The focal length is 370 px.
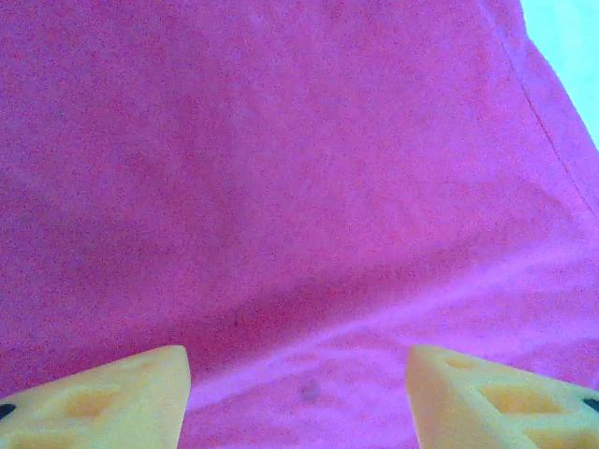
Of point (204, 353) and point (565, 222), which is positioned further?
point (565, 222)

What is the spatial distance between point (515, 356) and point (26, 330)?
249mm

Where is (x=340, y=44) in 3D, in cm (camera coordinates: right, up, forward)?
(1.4, 5.5, 11.0)

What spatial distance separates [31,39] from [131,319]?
0.080 m

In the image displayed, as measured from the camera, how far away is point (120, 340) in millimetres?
117

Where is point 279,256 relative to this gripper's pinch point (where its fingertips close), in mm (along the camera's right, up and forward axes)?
(-6, 24, 37)

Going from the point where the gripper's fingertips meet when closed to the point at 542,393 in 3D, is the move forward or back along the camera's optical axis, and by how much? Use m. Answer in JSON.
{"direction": "back", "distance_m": 0.027}

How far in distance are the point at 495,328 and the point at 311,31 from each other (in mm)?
184

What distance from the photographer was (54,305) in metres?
0.105

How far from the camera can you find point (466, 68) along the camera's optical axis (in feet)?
0.432

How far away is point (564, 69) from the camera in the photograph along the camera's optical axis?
0.497 feet

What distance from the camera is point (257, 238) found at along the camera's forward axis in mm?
124

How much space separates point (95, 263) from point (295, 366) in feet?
0.290

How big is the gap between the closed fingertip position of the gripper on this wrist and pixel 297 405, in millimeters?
82

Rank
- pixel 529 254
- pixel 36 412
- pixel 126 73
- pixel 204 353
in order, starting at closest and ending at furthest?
pixel 36 412
pixel 126 73
pixel 204 353
pixel 529 254

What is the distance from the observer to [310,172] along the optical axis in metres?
0.122

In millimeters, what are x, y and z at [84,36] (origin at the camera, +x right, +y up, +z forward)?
(-49, 45, 86)

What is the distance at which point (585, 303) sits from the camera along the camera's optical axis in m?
0.235

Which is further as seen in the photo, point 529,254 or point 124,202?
point 529,254

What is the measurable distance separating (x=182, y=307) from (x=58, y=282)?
37 millimetres

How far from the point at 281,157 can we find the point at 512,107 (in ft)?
0.331

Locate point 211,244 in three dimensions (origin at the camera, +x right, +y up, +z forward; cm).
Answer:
(-2.7, -0.6, 11.8)

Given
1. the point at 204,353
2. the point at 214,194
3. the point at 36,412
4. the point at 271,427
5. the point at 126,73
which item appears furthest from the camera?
the point at 271,427

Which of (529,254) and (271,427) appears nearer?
(271,427)

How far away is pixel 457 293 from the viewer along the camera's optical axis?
0.583 ft

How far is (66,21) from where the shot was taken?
83 millimetres

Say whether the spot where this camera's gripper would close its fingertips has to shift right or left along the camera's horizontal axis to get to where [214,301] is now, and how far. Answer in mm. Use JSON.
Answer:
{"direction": "left", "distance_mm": 28}
